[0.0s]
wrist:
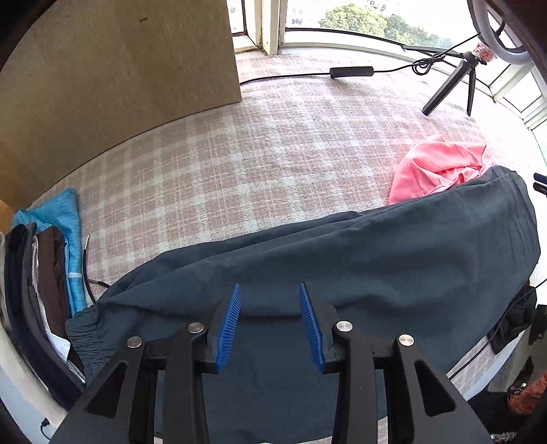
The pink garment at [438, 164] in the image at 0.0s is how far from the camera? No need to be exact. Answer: 19 cm
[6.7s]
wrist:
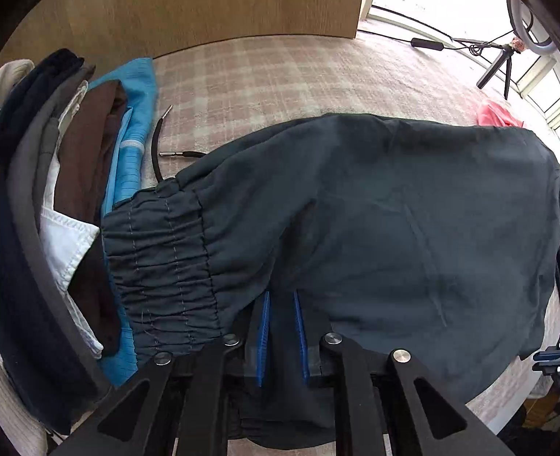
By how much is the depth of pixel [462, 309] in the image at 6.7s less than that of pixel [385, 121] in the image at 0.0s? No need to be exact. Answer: 8 cm
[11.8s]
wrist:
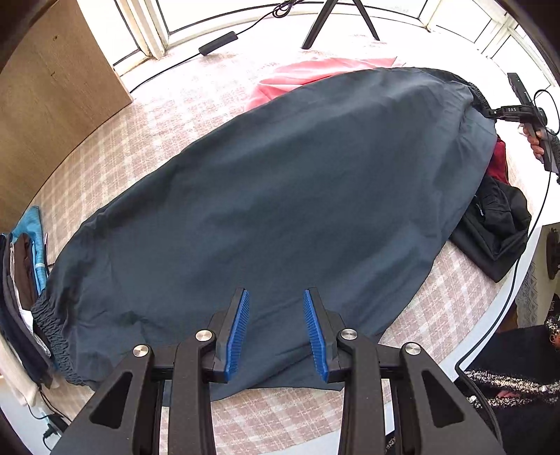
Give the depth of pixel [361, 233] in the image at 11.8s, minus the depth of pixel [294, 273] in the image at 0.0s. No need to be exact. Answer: 3 cm
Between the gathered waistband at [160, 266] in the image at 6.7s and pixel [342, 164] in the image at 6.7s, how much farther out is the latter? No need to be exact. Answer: 3 cm
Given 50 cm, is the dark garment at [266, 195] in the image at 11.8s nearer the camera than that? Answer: yes
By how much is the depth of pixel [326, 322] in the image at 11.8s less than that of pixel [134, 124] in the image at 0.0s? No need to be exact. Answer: 12 cm
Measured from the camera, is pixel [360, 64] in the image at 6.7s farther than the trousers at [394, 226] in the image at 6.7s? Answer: yes
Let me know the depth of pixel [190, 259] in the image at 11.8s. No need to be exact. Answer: 19 cm
